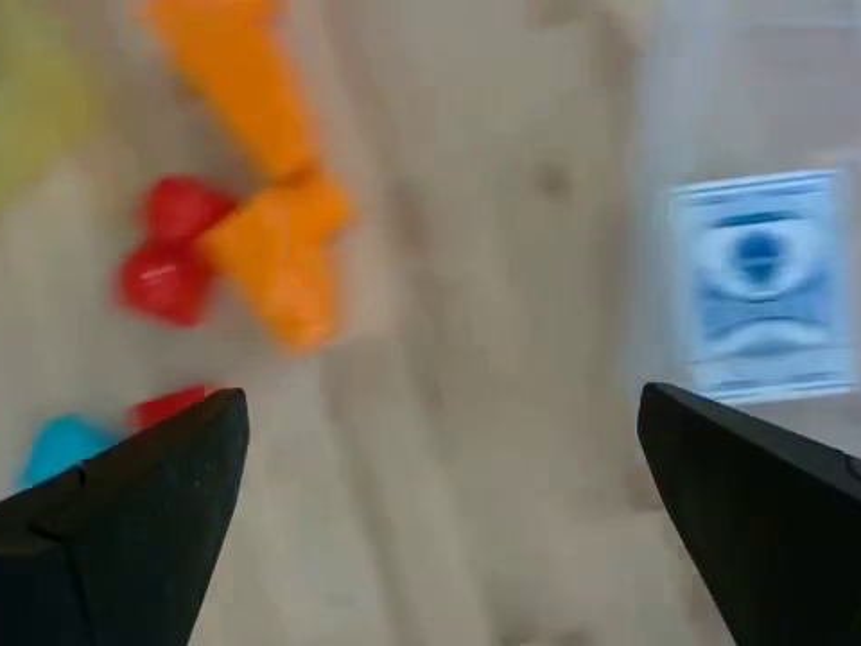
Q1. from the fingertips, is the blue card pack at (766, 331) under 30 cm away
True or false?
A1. True

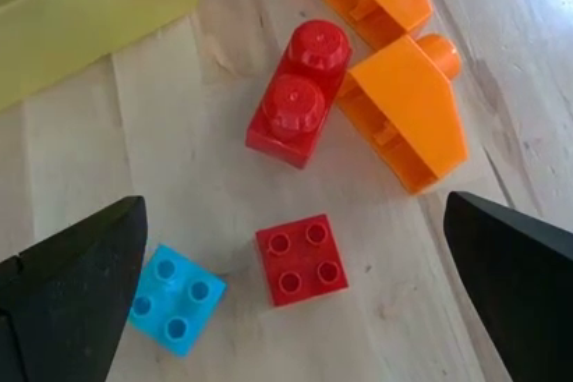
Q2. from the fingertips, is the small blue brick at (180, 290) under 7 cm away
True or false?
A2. False

